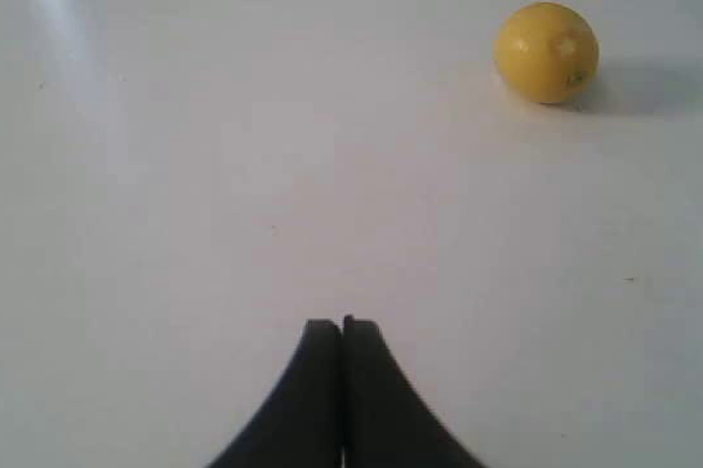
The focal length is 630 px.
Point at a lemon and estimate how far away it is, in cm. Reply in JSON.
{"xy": [546, 52], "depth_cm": 37.3}
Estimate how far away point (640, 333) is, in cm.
27.8
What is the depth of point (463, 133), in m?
0.40
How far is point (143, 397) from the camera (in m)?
0.27
